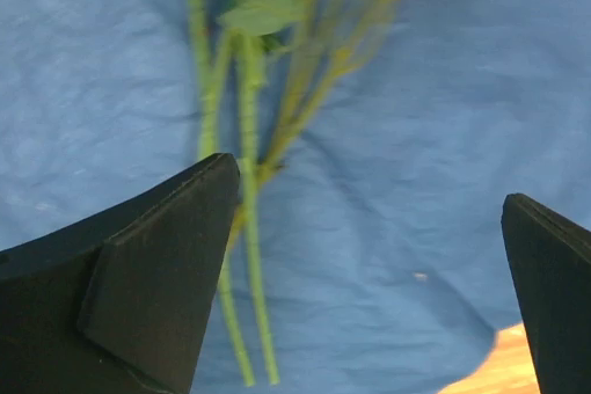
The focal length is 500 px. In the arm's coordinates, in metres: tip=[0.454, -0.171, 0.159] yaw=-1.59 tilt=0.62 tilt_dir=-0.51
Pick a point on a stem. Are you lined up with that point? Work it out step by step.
Stem: pixel (250, 56)
Spot straight below the gripper: (286, 88)
Offset right in the picture ≈ -0.020 m
Offset up in the picture ≈ 0.024 m
Picture right, in the arm's axes = (cos(yaw), sin(yaw)) = (cos(-1.59), sin(-1.59)) = (-0.019, -1.000)
Picture up, in the arm's axes = (-sin(yaw), cos(yaw)) = (1.000, -0.019)
Move = offset right * picture right + offset up * picture up = -0.020 * (-0.019, -1.000) + 0.024 * (1.000, -0.019) = (0.024, 0.020) m
New position = tip + move = (0.454, -0.171) + (0.024, 0.020) = (0.478, -0.151) m
Distance to move = sqrt(0.024^2 + 0.020^2) = 0.031 m
Lined up (within 0.02 m)? 0.031 >= 0.02, so no
